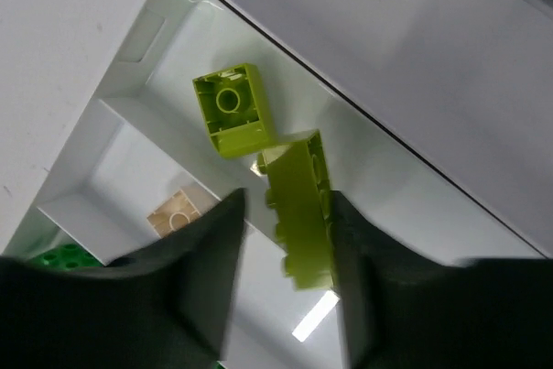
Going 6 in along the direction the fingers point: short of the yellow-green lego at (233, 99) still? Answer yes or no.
no
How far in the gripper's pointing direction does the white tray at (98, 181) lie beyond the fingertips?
about 2.2 in
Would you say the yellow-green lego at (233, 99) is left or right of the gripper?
left
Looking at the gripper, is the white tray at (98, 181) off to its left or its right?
left
